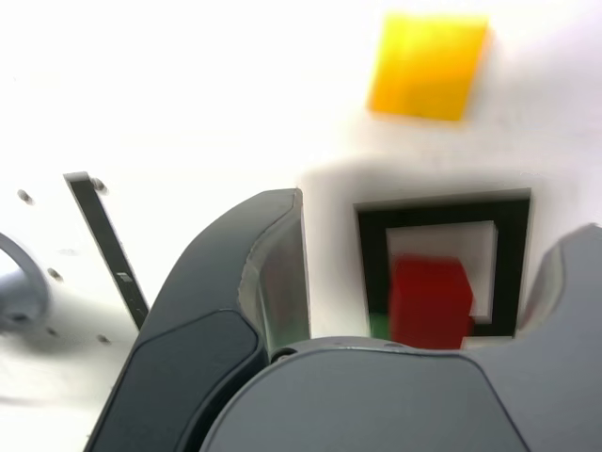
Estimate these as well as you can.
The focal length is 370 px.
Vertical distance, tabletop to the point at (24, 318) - 1.5 centimeters
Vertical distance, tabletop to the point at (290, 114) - 0.0 centimeters
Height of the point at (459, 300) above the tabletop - 3.9 centimeters
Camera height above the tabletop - 20.6 centimeters
